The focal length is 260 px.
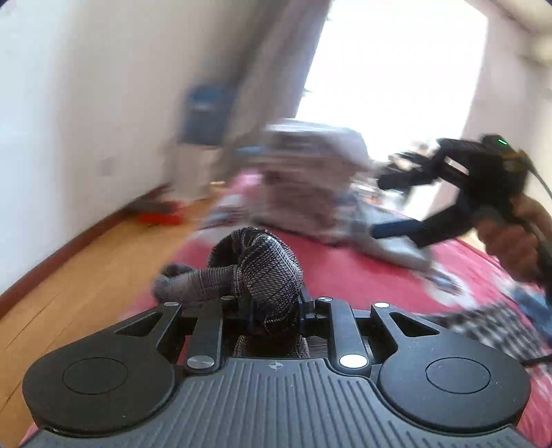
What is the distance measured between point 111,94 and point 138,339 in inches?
43.60

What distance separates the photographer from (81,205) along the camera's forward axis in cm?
84.0

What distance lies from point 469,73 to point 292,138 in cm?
235.4

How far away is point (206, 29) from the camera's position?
1.222 metres

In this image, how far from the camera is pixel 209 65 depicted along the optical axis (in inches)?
59.04

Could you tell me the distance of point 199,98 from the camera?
54.04 inches

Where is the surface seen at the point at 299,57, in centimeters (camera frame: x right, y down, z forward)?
(14.4, -109.5, 141.8)

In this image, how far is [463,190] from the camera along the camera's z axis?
184mm

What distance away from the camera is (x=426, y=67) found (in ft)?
5.472

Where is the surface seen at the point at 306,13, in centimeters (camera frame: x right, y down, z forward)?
(19.2, -142.1, 128.6)

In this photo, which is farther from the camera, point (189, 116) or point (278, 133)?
point (189, 116)

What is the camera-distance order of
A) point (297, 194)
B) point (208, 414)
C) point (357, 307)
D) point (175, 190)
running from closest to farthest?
point (208, 414)
point (357, 307)
point (297, 194)
point (175, 190)

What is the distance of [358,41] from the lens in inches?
68.18

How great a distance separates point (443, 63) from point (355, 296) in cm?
237.1

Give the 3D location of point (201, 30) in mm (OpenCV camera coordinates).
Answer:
(-454, -1187, 1185)

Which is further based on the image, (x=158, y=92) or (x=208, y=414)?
(x=158, y=92)

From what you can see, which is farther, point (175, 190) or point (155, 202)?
point (175, 190)

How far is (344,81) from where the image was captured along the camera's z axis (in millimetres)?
1956

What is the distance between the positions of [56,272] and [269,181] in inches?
35.43

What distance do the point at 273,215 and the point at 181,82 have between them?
1.251 metres

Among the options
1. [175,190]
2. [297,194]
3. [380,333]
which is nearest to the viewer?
[380,333]

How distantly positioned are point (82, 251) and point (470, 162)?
1211mm

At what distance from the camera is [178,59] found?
113.6 cm
